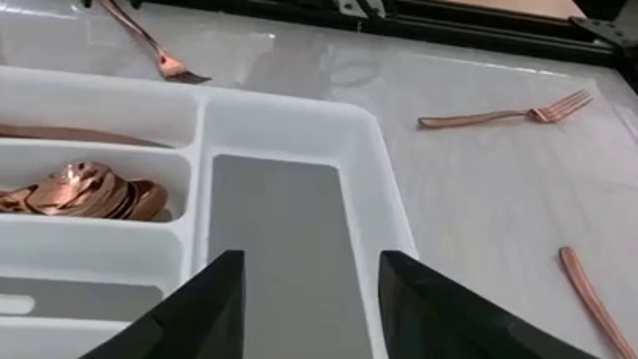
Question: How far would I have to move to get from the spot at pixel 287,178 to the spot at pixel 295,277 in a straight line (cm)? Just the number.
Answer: 8.5

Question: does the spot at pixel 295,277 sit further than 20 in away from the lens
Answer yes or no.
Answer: No

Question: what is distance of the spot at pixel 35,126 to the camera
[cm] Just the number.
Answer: 33.2

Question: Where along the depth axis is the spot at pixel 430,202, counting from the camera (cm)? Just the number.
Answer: 39.0

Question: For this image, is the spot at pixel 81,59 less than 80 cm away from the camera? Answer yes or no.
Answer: Yes

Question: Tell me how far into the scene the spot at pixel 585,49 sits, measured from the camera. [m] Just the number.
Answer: 0.597

